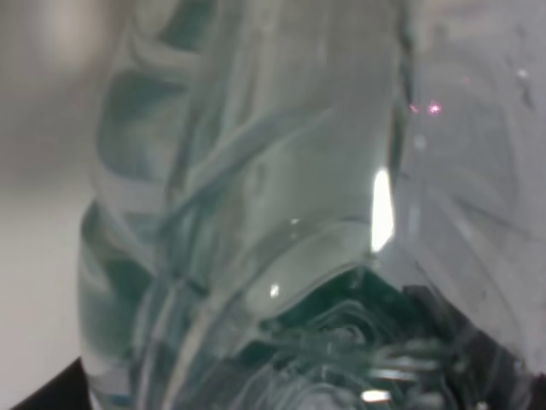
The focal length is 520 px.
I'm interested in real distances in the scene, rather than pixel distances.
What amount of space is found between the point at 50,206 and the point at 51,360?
0.209ft

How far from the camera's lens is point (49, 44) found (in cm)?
16.4

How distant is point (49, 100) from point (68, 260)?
61 mm

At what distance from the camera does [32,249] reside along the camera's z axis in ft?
0.596

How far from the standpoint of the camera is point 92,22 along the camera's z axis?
0.575ft

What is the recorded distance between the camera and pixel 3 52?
155mm

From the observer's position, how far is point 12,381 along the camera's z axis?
18.8 centimetres

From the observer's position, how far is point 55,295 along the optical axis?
0.647ft

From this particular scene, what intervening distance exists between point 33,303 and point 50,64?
8.5 cm

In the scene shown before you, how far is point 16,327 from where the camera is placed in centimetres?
18.6

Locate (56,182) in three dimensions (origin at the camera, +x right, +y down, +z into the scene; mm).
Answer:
(-76, -8, 183)

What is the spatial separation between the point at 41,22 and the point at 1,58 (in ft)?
0.055

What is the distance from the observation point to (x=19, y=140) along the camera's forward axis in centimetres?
16.4

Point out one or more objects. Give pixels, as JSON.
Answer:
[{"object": "clear bottle", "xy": [257, 214]}]

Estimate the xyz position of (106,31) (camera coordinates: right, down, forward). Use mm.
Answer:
(-58, -60, 180)
